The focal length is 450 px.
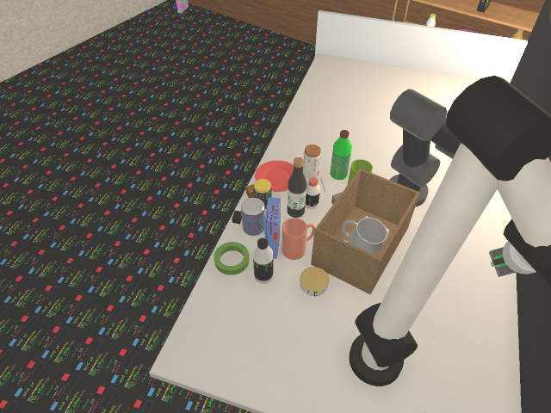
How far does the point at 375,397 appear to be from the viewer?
44.11 inches

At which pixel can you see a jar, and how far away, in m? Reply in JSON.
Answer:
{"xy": [263, 190], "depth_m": 1.471}

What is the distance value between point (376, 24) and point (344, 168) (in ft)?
2.834

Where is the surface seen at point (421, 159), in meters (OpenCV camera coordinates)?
(0.456, -0.147, 1.406)

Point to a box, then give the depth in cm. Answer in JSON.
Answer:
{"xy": [273, 224], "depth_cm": 128.0}

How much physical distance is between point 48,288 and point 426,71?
211.9 centimetres

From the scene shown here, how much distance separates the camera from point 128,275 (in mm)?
2273

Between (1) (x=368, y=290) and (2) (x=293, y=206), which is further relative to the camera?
(2) (x=293, y=206)

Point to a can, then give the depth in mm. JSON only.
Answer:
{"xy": [253, 216], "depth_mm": 1390}

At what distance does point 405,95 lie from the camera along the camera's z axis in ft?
4.166

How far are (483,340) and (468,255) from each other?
0.948 ft

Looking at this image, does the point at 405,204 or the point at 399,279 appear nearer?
the point at 399,279

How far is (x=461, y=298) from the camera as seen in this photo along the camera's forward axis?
4.294ft

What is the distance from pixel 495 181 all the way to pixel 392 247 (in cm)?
65.3

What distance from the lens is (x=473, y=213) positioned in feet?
2.355

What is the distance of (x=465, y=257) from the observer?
140.8 cm

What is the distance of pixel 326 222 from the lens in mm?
1313

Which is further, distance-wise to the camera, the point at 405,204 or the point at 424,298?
the point at 405,204

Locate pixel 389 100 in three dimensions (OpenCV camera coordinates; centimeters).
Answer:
(50.3, -46.9, 198.3)

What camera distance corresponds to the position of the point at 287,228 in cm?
139.3
